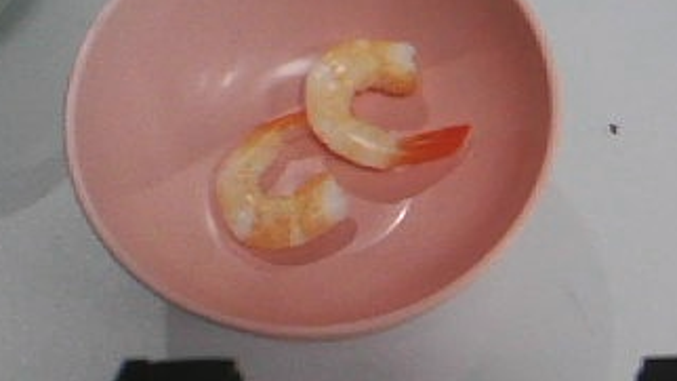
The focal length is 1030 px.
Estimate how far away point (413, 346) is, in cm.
31.3
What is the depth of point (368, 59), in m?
0.329
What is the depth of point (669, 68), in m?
0.356
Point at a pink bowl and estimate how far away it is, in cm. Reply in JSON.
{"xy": [204, 43], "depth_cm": 31.7}
